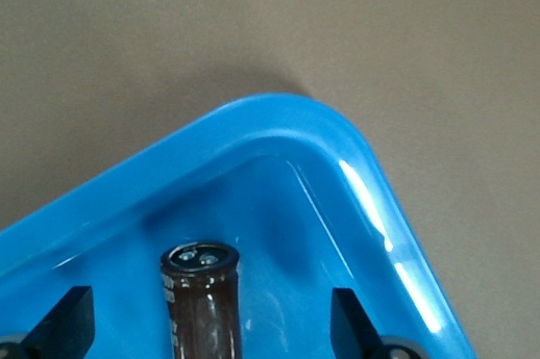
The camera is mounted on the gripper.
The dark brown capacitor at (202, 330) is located 2.7 centimeters from the end effector's fingertips.
